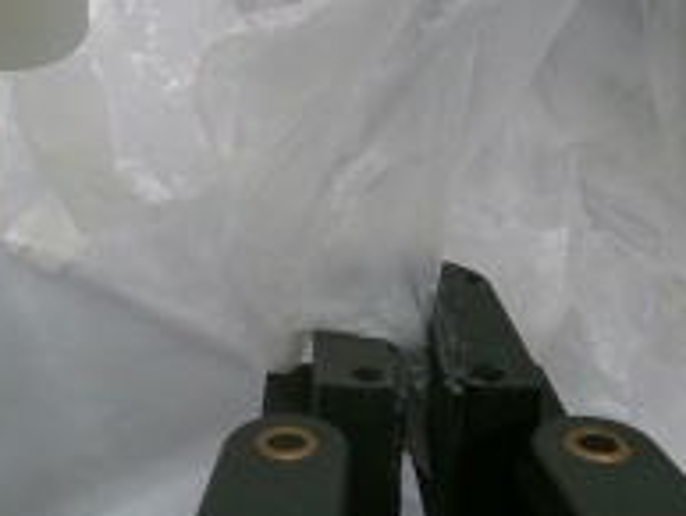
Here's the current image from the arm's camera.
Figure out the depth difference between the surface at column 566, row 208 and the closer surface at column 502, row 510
About 0.048 m
